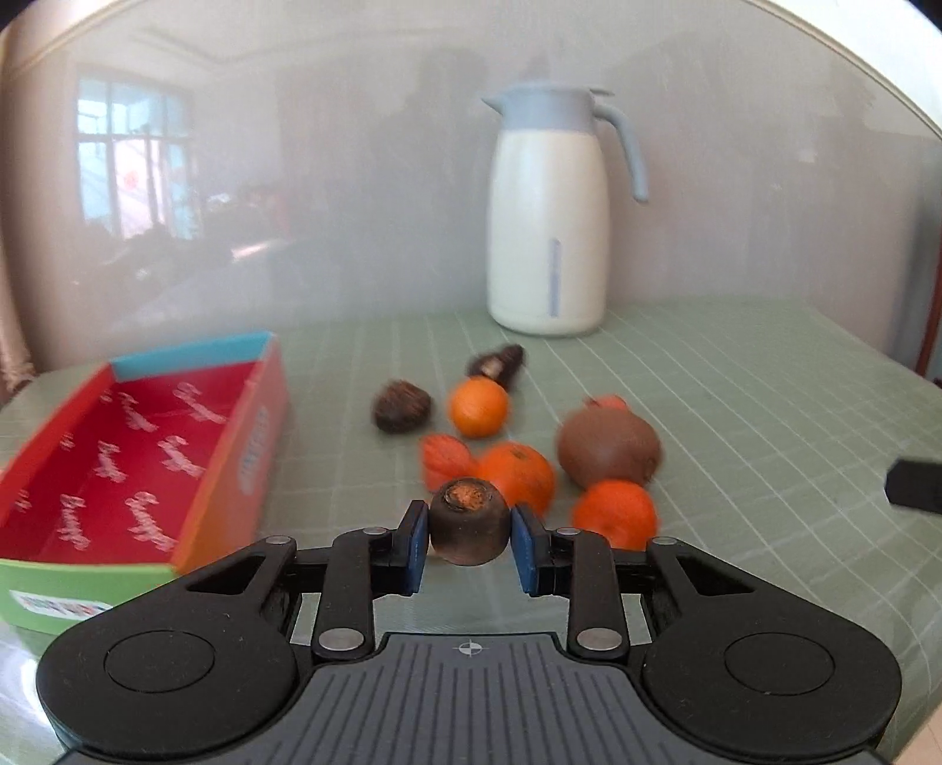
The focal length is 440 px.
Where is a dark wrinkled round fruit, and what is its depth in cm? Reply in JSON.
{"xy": [400, 407], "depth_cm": 27.4}
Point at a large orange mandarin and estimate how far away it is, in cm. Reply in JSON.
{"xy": [521, 474], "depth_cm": 19.5}
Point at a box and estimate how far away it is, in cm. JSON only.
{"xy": [139, 484], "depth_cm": 22.4}
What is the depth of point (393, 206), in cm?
45.6
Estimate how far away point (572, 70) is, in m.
0.396
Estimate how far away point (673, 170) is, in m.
0.466
